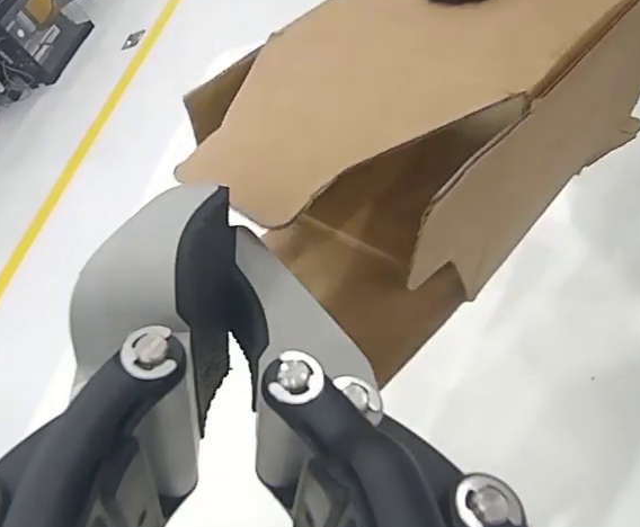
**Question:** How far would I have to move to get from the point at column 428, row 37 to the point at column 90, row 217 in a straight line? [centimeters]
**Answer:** 185.8

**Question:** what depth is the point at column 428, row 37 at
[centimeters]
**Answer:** 14.8

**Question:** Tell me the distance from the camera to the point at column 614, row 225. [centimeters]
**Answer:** 39.3

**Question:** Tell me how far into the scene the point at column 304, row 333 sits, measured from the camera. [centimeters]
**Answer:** 10.0

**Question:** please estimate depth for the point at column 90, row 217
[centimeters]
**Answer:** 180.5

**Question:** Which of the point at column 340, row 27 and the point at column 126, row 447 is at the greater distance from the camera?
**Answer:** point at column 340, row 27

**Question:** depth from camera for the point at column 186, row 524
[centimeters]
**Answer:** 40.9

